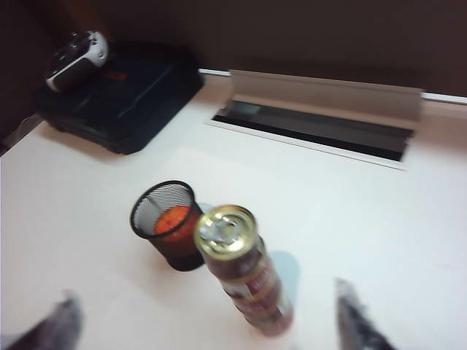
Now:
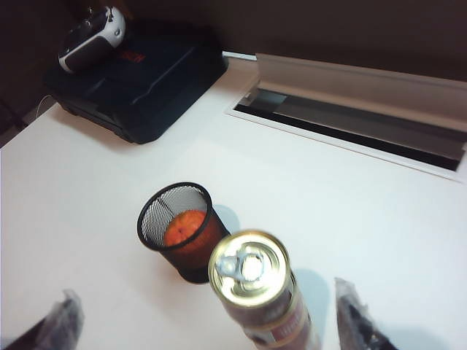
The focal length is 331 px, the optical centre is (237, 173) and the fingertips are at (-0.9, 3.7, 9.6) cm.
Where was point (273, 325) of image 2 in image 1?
[247, 277]
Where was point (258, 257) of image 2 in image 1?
[233, 224]
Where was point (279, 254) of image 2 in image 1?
[249, 221]
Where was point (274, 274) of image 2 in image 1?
[245, 235]
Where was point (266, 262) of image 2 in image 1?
[239, 227]
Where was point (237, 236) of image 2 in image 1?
[215, 210]
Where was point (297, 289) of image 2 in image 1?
[266, 253]
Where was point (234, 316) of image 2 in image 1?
[215, 270]
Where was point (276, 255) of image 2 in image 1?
[247, 222]
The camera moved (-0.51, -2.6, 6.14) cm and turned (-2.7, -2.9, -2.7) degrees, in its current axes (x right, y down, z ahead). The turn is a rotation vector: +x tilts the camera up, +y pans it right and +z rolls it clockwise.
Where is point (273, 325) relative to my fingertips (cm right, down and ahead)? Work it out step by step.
Same point in image 1: (247, 277)
Lens distortion: small
Corrected for the turn = (247, 277) rotated by (2.7, 2.9, 2.7) degrees = (259, 261)
Parallax in y = 261 − 325 = -64 px
Pixels from centre = 261 − 173 = 88 px
Depth = (focal length × move down − pixels from centre × move ahead) / parallax = (331 × (-2.6) − 88 × 6.14) / (-64) = (-860.6 − 540.32) / (-64) = -1400.92 / (-64) = 21.9 cm
Right of the camera = (x − centre x) × depth / focal length = (273 − 237) × 21.9 / 331 = 2.4 cm
Down from the camera = (y − centre y) × depth / focal length = (325 − 173) × 21.9 / 331 = 10.1 cm
From the fingertips = (right, down, depth) − fingertips = (2.4, 10.1, 21.9) − (-0.9, 3.7, 9.6) = (3.3, 6.4, 12.3) cm
Is that point where the fingertips would close? no
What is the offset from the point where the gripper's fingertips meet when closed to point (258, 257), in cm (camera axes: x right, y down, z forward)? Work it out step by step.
Same point in image 1: (233, 224)
Lens distortion: small
Corrected for the turn = (233, 224) rotated by (2.7, 2.9, 2.7) degrees = (248, 208)
Parallax in y = 208 − 257 = -49 px
Pixels from centre = 208 − 173 = 35 px
Depth = (focal length × move down − pixels from centre × move ahead) / parallax = (331 × (-2.6) − 35 × 6.14) / (-49) = (-860.6 − 214.9) / (-49) = -1075.5 / (-49) = 21.9 cm
Right of the camera = (x − centre x) × depth / focal length = (258 − 237) × 21.9 / 331 = 1.4 cm
Down from the camera = (y − centre y) × depth / focal length = (257 − 173) × 21.9 / 331 = 5.6 cm
From the fingertips = (right, down, depth) − fingertips = (1.4, 5.6, 21.9) − (-0.9, 3.7, 9.6) = (2.3, 1.9, 12.3) cm
Is that point where the fingertips would close? no
